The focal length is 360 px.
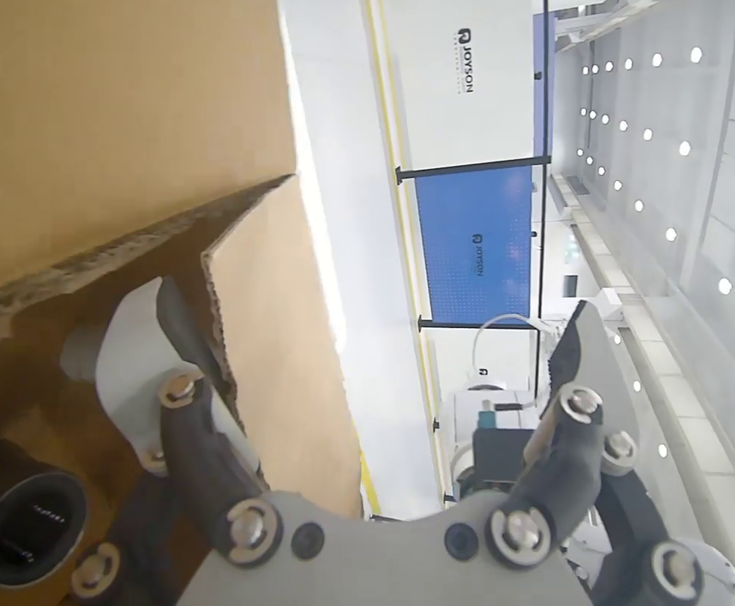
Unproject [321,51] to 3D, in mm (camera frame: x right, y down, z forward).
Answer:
(-198, -1073, 1476)

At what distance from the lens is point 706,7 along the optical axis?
3911 millimetres

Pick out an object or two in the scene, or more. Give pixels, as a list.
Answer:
- black hollow cylinder (12,525)

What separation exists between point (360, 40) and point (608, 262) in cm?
631.7

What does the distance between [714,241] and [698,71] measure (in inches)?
94.43

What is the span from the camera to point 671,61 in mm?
4697

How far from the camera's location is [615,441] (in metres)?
0.072

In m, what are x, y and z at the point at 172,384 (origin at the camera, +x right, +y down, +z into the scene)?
(-0.044, 0.018, 0.083)

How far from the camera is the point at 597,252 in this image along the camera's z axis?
6348 mm

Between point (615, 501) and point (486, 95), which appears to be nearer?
point (615, 501)

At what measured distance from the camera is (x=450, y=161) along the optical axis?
7.675 ft

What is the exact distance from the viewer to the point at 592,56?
5886mm

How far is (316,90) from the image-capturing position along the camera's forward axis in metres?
1.457

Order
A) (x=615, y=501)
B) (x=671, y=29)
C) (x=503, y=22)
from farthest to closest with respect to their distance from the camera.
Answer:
(x=671, y=29) → (x=503, y=22) → (x=615, y=501)

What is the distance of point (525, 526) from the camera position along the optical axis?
0.053 metres

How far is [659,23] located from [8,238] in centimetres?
784.3

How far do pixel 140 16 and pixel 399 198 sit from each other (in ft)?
7.988
